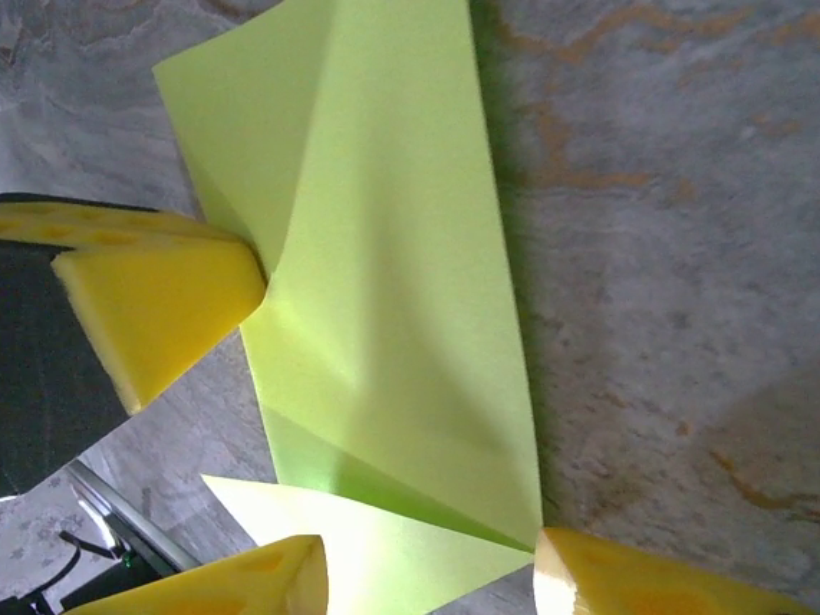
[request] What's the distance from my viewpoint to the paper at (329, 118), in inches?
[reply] ~3.7 inches.
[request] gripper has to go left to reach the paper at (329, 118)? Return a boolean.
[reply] True
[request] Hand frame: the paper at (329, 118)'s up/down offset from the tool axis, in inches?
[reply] Up: 2.6 inches.
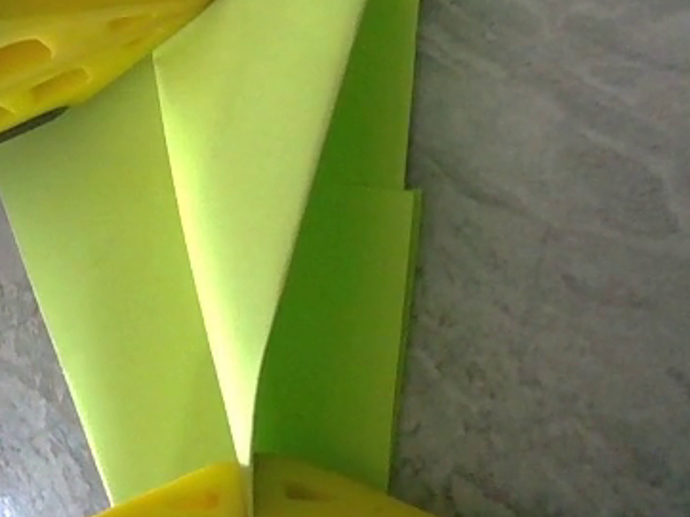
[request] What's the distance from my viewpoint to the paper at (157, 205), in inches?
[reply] ~4.6 inches.
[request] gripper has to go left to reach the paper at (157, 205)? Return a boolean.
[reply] True
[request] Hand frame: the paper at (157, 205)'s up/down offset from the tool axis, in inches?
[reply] Up: 0.9 inches.
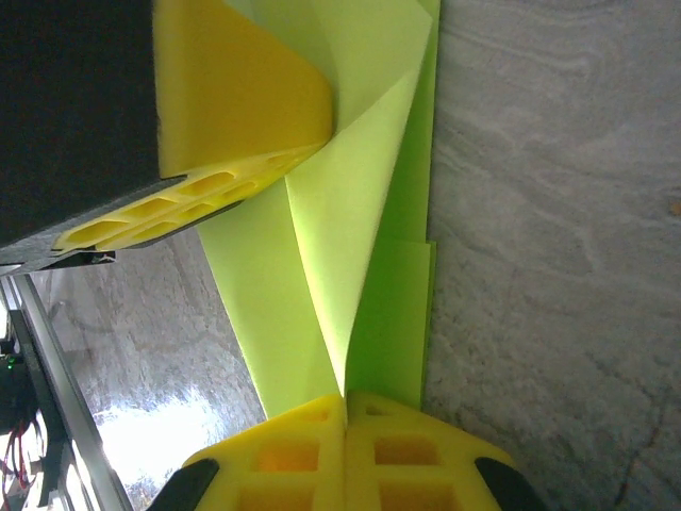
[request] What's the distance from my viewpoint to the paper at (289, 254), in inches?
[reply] ~4.6 inches.
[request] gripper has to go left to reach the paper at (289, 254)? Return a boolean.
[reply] True
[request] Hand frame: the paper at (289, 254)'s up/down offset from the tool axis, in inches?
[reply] Up: 0.9 inches.
